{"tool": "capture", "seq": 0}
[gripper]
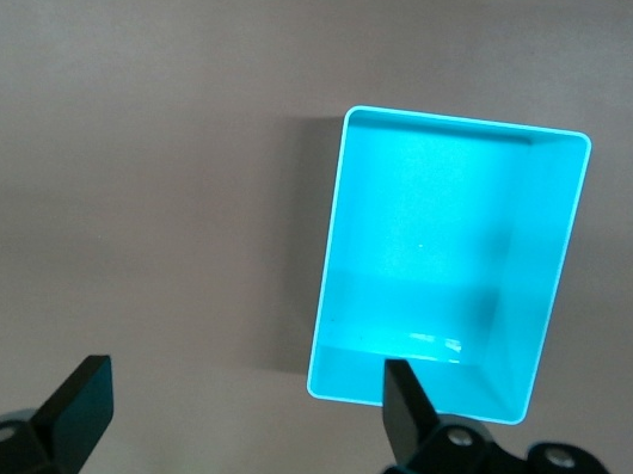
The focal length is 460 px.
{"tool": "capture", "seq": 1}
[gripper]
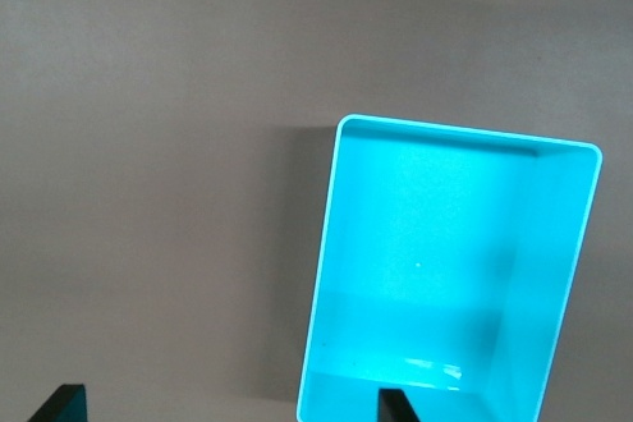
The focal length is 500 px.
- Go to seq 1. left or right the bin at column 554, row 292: Right.
